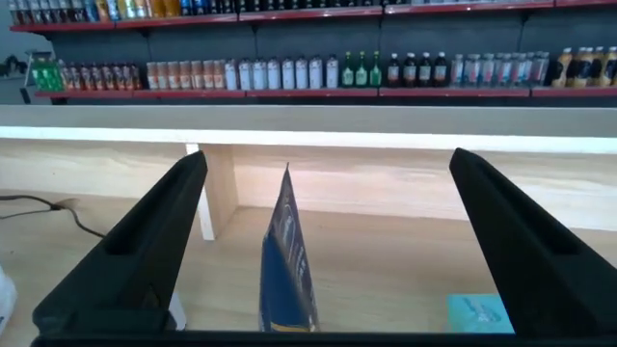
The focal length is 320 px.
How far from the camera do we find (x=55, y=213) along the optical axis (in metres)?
0.57

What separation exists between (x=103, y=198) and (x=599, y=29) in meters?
2.24

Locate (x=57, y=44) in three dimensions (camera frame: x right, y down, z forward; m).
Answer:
(-1.783, -0.922, 2.231)

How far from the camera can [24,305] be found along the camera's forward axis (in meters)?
0.39

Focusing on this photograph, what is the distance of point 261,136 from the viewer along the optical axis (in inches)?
15.88

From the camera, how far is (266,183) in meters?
0.55

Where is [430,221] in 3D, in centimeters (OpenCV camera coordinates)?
(20.0, 7.7, 50.8)

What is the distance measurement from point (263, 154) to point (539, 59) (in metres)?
1.66

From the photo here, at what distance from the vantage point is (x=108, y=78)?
2.06 meters

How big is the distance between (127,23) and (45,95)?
790mm

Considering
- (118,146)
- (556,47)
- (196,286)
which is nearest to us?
(196,286)

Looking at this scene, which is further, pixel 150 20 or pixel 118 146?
pixel 150 20

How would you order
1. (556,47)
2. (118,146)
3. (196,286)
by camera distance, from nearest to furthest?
1. (196,286)
2. (118,146)
3. (556,47)

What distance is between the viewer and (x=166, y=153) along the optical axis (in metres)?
0.57

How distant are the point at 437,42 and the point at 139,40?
191.7cm

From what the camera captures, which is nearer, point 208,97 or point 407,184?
point 407,184

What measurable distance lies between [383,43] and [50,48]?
7.650 feet

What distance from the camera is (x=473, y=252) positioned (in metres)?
0.44

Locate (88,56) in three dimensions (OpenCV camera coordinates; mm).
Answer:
(-1567, -841, 2235)

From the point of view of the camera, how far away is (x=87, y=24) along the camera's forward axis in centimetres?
193.8

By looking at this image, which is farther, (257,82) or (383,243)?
(257,82)

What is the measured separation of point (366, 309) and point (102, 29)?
7.641 ft

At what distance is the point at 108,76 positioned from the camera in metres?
2.05
